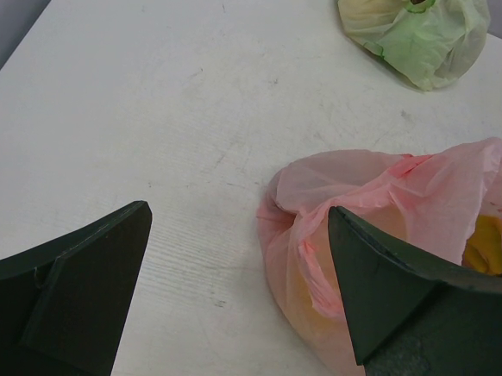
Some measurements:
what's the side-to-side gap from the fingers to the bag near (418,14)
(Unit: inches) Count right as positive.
+8.8
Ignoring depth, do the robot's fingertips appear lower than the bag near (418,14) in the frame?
yes
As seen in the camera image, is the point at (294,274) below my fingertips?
yes
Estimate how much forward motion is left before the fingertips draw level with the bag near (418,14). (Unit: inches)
14.3
